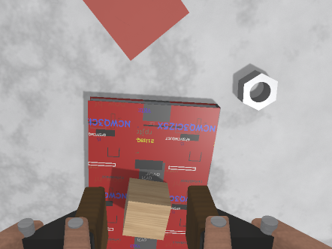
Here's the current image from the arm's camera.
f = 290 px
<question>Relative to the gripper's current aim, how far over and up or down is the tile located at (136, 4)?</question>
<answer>Left by 9 mm, up by 85 mm</answer>
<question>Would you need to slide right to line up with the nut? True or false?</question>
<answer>True</answer>
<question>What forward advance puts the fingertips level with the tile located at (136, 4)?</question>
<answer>248 mm</answer>
